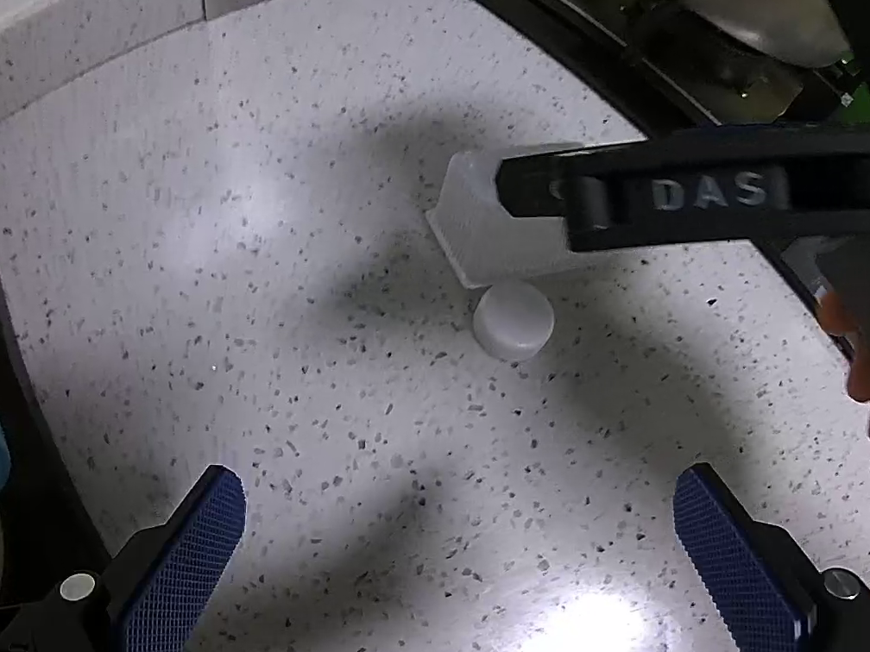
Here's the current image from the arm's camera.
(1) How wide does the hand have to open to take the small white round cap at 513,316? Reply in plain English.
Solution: It measures about 3.2 cm.
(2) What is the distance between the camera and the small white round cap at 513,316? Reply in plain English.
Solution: The camera is 21.3 cm from the small white round cap at 513,316.
